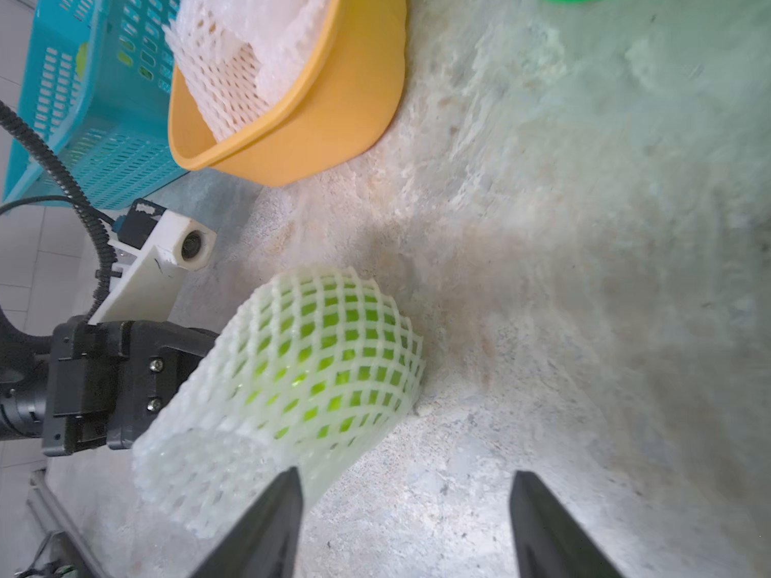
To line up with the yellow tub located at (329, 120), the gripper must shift left.
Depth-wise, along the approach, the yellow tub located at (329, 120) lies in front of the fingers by 5 inches.
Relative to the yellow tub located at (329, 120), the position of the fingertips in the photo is lower.
